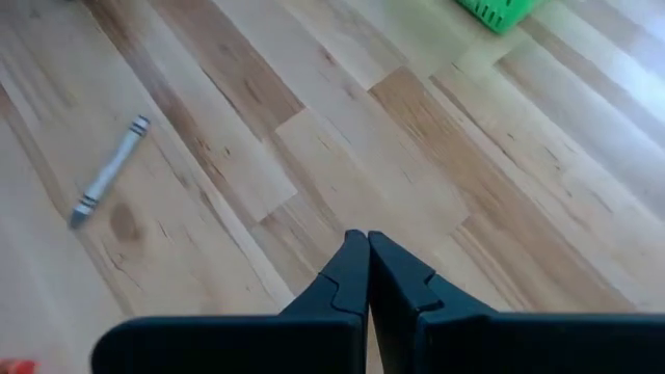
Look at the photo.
- depth to the point at (558, 90): 25 centimeters
- range to the point at (241, 135): 25 centimeters
- Euclidean distance the point at (543, 298) to the point at (241, 135): 23 centimeters
- the point at (197, 139) distance to camera: 25 centimeters
- the point at (543, 298) depth: 21 centimeters
- depth of the point at (566, 67): 26 centimeters
- the point at (235, 26) camera depth: 28 centimeters
